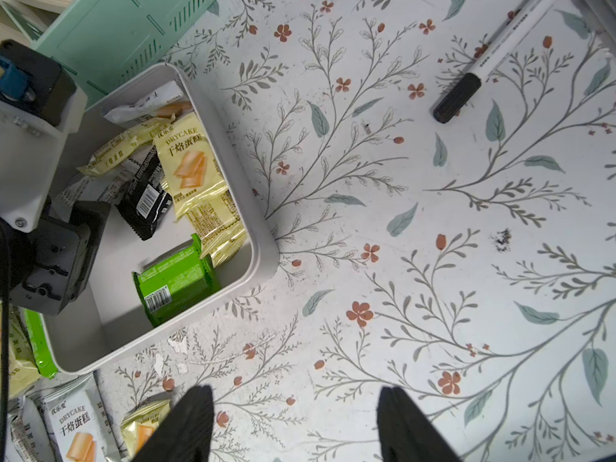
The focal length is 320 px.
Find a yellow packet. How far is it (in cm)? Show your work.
Pixel: (192, 182)
Edges: (165, 174), (213, 154)
Apparent span = √((213 − 165)² + (174 − 154)²) = 52 px
True span ≈ 4.3 cm
Depth = focal length × true span ÷ apparent span = 320 × 4.3 ÷ 52 = 26.5 cm
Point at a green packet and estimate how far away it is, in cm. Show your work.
Pixel: (176, 282)
Edges: (141, 300), (210, 259)
Apparent span = √((210 − 141)² + (300 − 259)²) = 80 px
True span ≈ 7.1 cm
Depth = focal length × true span ÷ apparent span = 320 × 7.1 ÷ 80 = 28.4 cm
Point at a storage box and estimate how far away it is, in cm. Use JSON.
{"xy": [103, 328], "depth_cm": 30.7}
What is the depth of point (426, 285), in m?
0.25
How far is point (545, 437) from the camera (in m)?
0.22
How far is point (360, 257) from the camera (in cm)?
26.7
